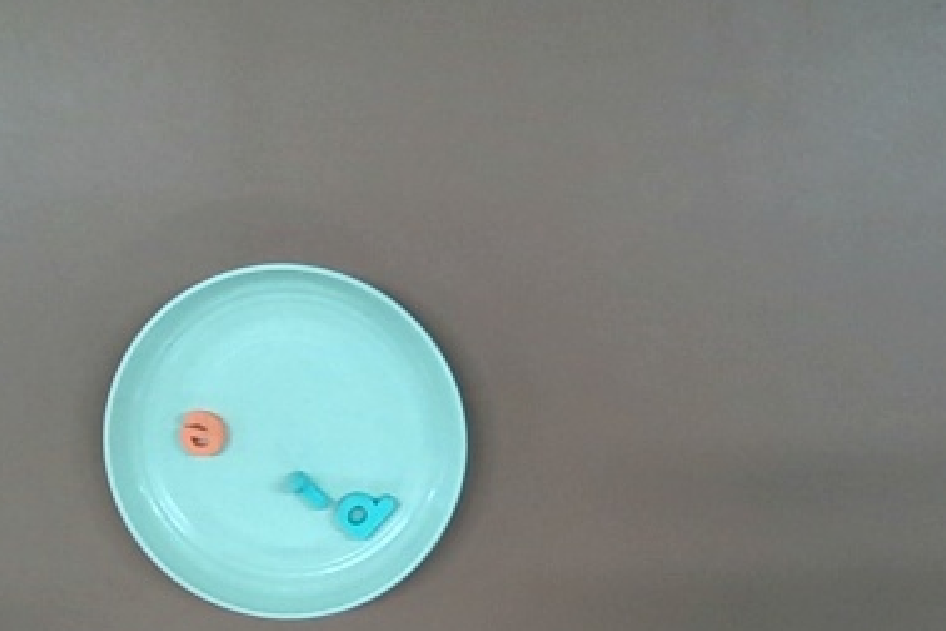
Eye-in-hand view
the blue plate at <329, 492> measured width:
0.20 m
